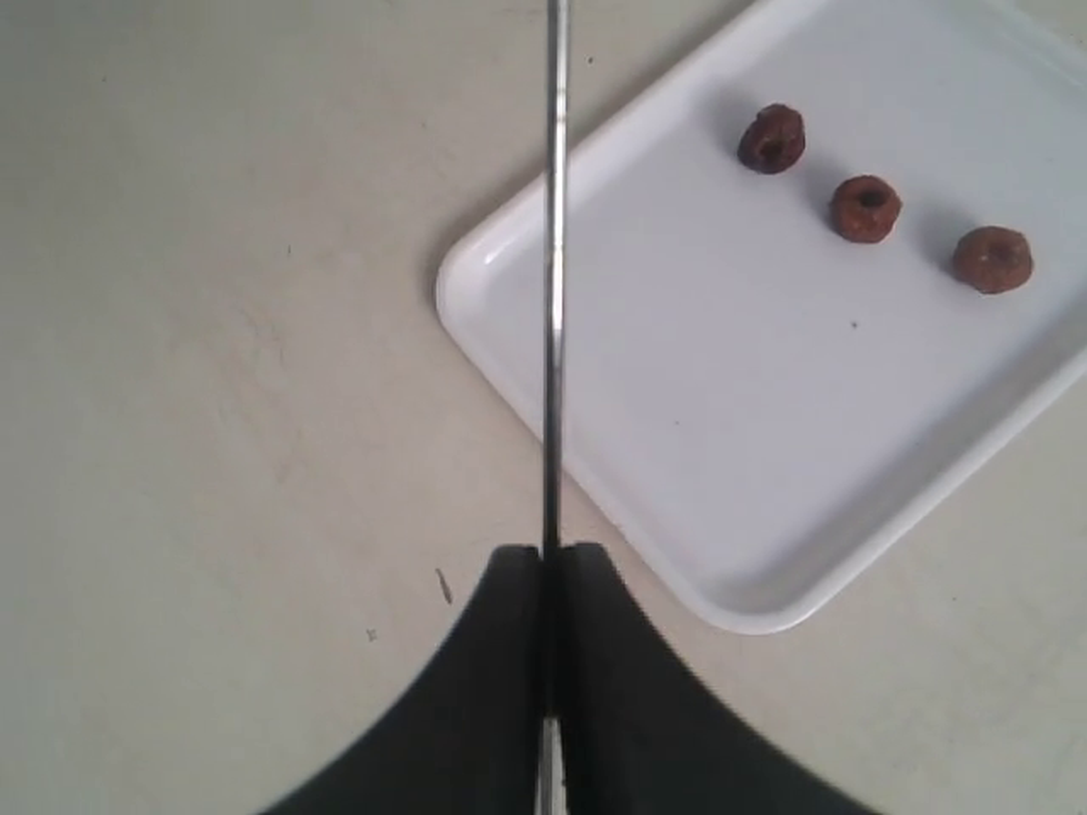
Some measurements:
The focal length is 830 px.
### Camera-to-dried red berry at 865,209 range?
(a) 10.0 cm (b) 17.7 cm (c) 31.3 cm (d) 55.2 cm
(c)

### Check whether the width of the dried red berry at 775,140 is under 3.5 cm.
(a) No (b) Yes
(b)

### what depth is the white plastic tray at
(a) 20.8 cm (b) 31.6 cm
(b)

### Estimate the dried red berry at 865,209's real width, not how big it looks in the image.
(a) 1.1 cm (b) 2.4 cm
(b)

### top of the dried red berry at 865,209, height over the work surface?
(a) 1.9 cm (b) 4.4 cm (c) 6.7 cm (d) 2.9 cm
(a)

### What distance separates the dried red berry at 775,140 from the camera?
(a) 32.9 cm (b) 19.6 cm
(a)

